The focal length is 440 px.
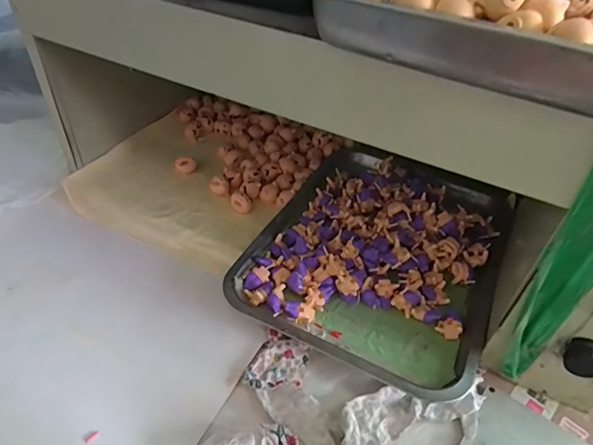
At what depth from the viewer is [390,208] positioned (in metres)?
0.54

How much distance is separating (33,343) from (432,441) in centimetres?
40.9

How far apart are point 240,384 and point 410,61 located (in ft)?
1.04

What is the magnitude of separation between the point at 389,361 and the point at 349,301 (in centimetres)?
7.7

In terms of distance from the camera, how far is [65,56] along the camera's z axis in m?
0.46

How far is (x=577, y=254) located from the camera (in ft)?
1.06

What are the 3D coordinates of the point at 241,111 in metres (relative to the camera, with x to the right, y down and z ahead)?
(-0.090, -0.181, 0.710)

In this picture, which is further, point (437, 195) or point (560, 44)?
point (437, 195)

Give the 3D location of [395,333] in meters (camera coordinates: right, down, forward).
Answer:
(0.102, 0.115, 0.455)

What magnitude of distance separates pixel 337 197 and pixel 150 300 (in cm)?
26.6

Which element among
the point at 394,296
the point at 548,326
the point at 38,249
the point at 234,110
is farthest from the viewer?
the point at 234,110

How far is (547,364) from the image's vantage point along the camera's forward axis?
40.9cm

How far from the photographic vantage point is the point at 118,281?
50.4 cm

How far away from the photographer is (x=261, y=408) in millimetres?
394

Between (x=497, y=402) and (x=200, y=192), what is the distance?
0.42m

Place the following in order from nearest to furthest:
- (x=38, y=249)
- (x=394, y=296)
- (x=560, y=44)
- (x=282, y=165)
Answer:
1. (x=560, y=44)
2. (x=394, y=296)
3. (x=38, y=249)
4. (x=282, y=165)

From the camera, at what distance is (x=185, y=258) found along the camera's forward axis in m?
0.52

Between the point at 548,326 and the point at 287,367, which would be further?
the point at 287,367

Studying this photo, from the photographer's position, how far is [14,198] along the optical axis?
0.55 meters

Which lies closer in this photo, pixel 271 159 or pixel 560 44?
pixel 560 44

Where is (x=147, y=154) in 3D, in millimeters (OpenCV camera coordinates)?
(-229, -105, 663)

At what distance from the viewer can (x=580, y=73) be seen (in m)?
0.24

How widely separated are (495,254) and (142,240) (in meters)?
0.44
